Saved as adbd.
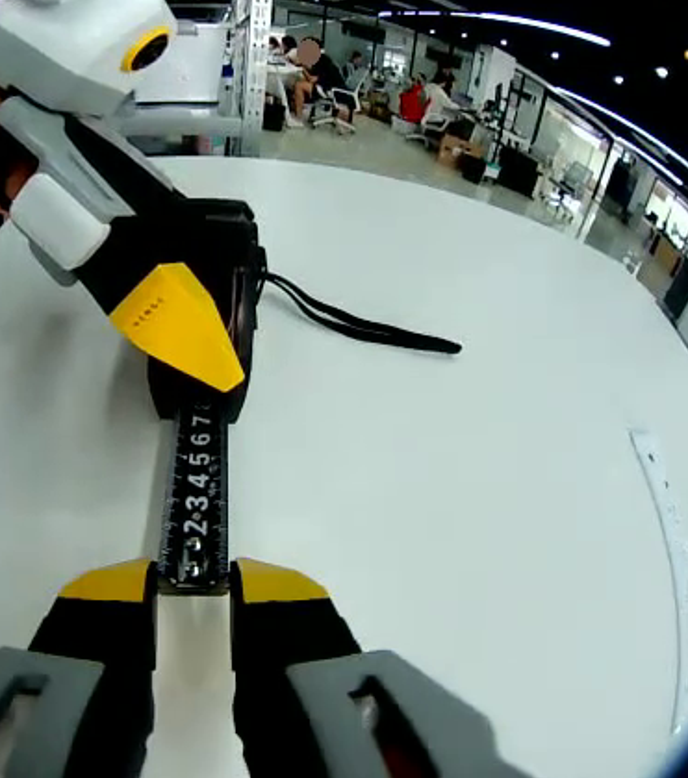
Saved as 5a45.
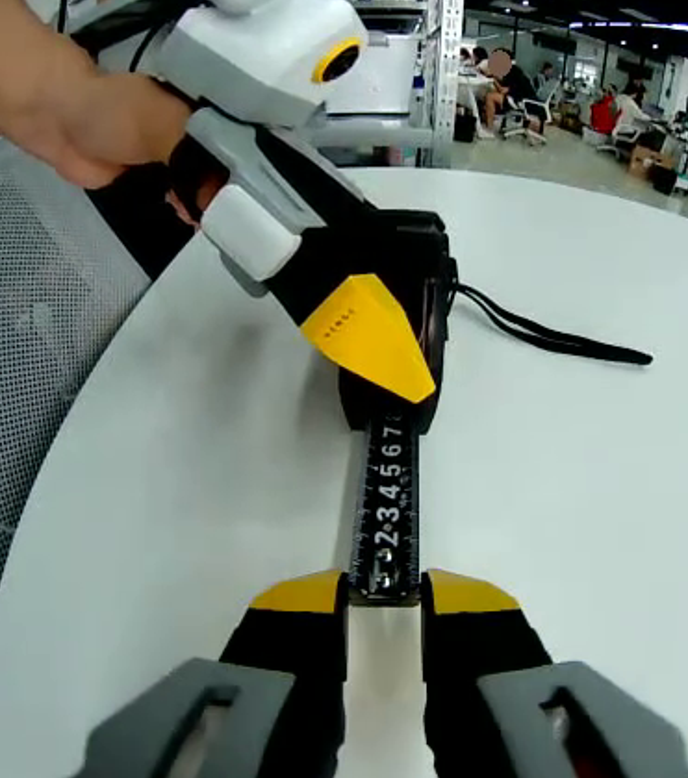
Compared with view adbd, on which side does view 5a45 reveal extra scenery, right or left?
left
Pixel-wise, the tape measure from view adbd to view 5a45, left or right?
right
